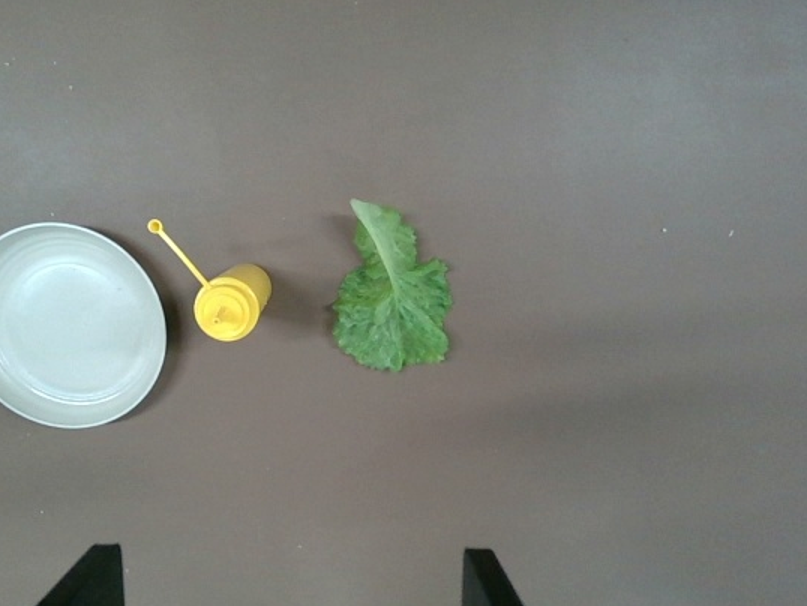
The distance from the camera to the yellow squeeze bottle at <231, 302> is 41.6 cm.
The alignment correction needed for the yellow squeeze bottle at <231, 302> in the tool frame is 6.2 cm left and 6.4 cm up.
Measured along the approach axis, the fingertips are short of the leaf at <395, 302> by 38.8 cm.
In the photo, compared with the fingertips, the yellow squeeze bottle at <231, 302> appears higher.
